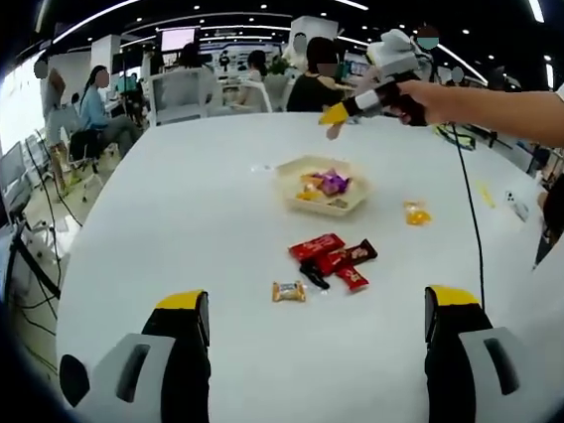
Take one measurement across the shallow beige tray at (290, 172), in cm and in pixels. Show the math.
Actual size ≈ 20.3 cm
Edges: (277, 176), (368, 195)
Size in pixels = √((368 - 277)² + (195 - 176)²) = 93 px
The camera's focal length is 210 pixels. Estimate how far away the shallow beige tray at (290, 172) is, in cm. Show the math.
Depth = focal length × actual size / size in pixels = 210 × 20.3 / 93 = 45.8 cm
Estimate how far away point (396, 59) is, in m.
0.24
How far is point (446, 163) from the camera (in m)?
0.74
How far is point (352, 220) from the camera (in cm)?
39.0
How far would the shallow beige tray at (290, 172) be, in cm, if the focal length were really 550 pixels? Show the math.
Depth = focal length × actual size / size in pixels = 550 × 20.3 / 93 = 120.1 cm
